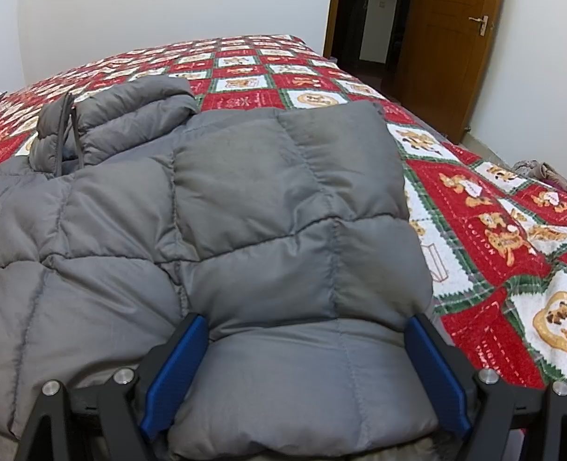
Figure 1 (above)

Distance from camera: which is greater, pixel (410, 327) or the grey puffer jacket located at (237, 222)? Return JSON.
{"result": "grey puffer jacket located at (237, 222)"}

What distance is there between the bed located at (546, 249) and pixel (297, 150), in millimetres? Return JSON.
{"result_mm": 228}

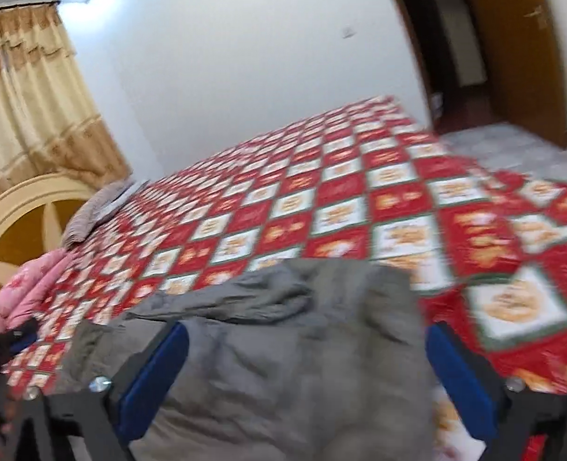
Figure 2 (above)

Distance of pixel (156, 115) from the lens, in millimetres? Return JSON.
{"result_mm": 2357}

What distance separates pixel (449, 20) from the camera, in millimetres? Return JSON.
{"result_mm": 2592}

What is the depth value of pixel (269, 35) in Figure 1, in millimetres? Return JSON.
{"result_mm": 966}

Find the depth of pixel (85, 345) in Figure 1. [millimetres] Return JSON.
{"result_mm": 87}

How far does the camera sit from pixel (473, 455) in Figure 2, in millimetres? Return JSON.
{"result_mm": 104}

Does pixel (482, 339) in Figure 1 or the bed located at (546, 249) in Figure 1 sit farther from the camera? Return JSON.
{"result": "bed located at (546, 249) in Figure 1"}

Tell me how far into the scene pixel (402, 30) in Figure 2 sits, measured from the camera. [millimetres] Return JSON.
{"result_mm": 1702}

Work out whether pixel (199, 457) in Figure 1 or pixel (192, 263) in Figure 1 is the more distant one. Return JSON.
{"result": "pixel (192, 263) in Figure 1"}

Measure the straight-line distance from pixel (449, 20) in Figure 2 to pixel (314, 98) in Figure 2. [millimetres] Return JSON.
{"result_mm": 2676}

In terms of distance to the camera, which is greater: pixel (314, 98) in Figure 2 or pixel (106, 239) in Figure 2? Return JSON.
{"result": "pixel (314, 98) in Figure 2"}

